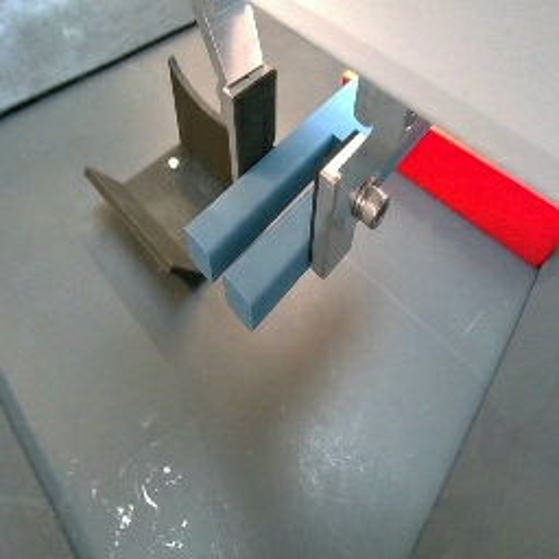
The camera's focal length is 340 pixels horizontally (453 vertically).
<question>Please report the distance between the lens and the spot at pixel 191,215.
(A) 71 mm
(B) 313 mm
(C) 150 mm</question>
<answer>B</answer>
<question>What's the range from the camera to the spot at pixel 158,60?
(A) 950 mm
(B) 452 mm</question>
<answer>B</answer>
<question>The spot at pixel 313,424 is how far from the camera?
(A) 122 mm
(B) 235 mm</question>
<answer>B</answer>
<question>The spot at pixel 553,409 — depth?
(A) 46 mm
(B) 206 mm
(C) 97 mm</question>
<answer>B</answer>
<question>Which of the spot at pixel 507,474 and the spot at pixel 62,354 is at the front, depth-wise?
(A) the spot at pixel 507,474
(B) the spot at pixel 62,354</question>
<answer>A</answer>
